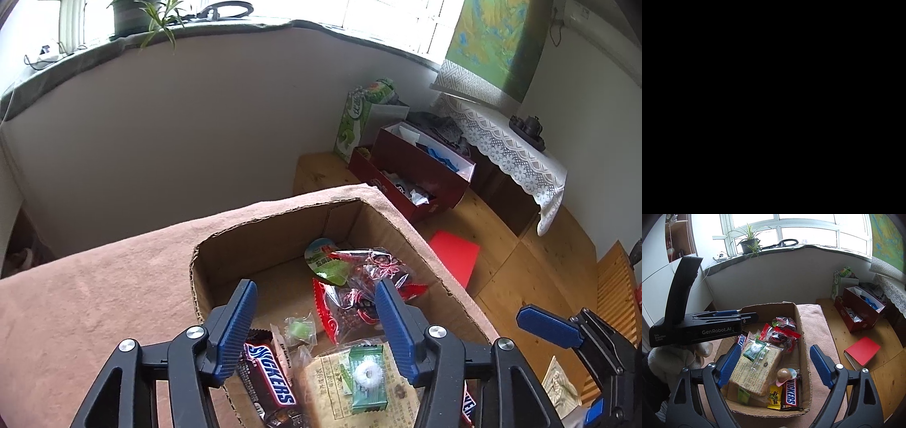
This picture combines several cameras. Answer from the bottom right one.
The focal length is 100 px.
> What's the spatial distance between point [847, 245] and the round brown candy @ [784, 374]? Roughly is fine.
Around 183cm, point to point.
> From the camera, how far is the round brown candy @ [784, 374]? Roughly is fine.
Around 14cm.
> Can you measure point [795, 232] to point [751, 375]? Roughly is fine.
Roughly 157cm.
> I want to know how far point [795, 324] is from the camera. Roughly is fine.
22cm, roughly.
